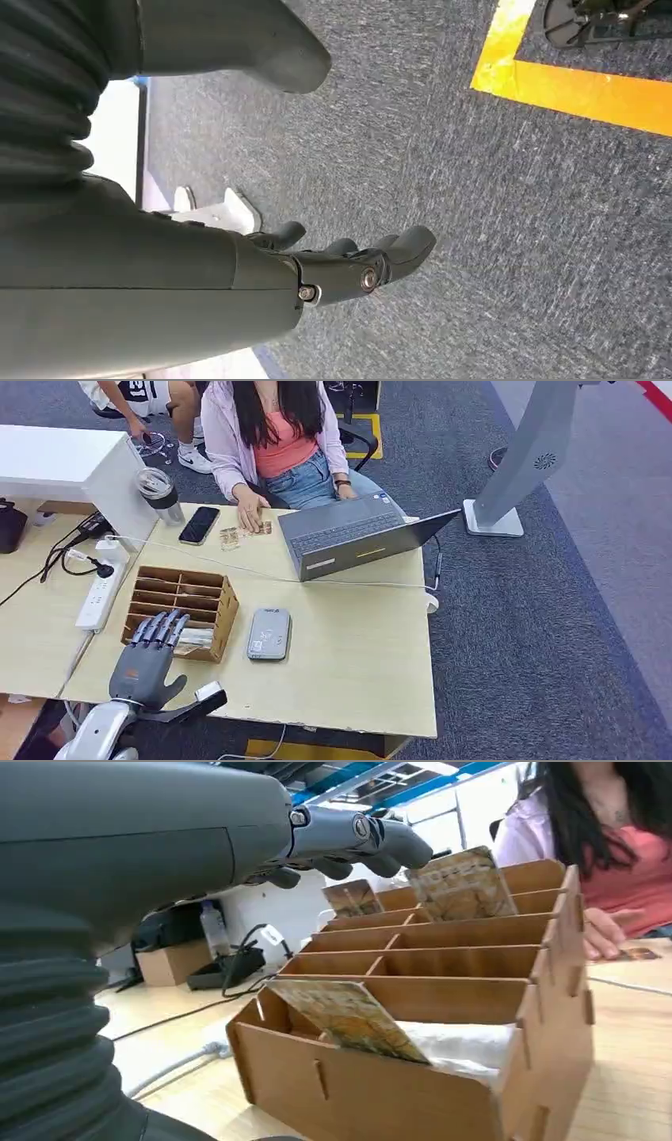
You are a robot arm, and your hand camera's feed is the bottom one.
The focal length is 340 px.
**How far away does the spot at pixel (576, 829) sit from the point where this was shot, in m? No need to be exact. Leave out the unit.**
0.68

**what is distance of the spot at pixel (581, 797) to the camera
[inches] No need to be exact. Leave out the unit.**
26

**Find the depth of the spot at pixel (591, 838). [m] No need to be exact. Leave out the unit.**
0.67

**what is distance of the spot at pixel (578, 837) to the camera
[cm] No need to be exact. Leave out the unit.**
68

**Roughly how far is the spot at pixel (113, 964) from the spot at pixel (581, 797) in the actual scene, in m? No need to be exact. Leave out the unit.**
1.59

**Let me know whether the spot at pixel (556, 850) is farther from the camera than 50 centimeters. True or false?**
True

